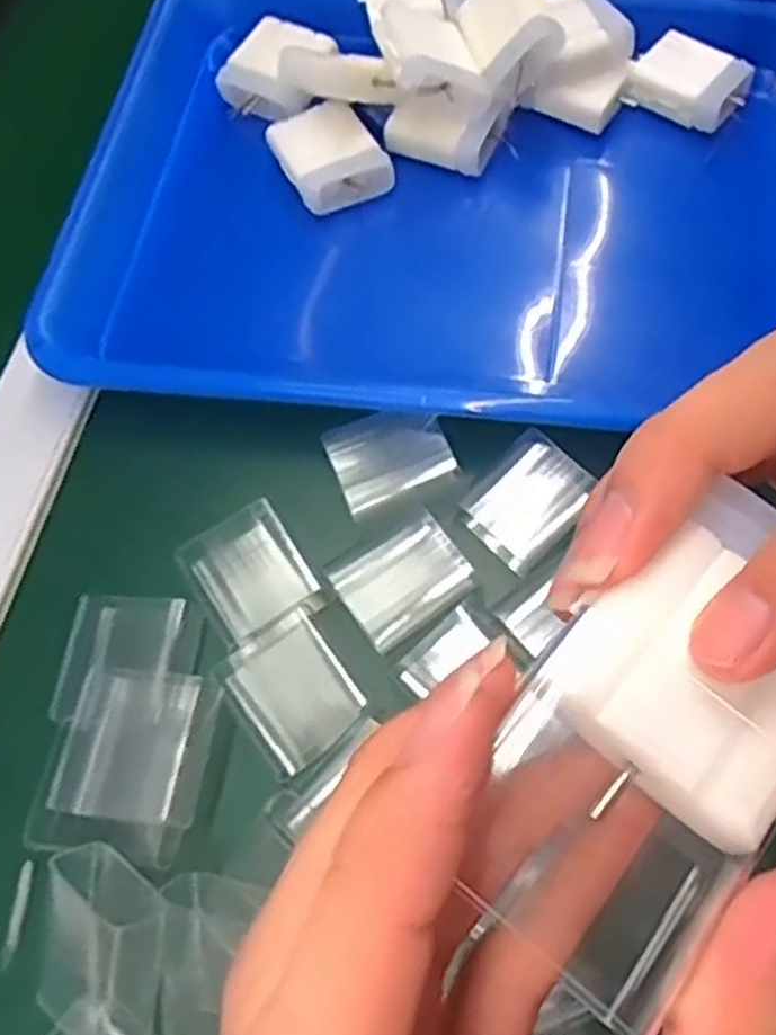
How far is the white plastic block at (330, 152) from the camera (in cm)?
40.9
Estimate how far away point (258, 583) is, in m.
0.319
